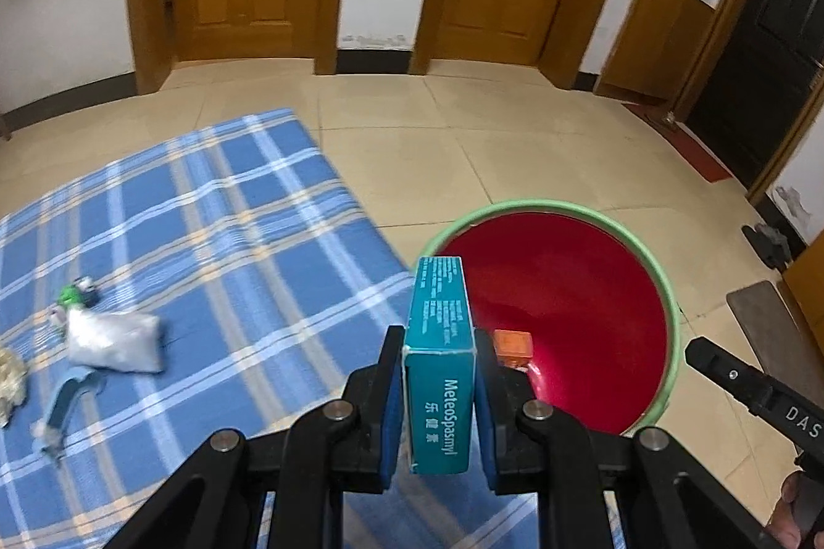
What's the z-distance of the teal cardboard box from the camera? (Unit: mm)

98

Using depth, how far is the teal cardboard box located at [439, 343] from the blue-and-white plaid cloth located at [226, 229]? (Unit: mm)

213

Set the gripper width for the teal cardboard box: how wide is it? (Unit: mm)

19

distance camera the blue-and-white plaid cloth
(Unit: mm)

241

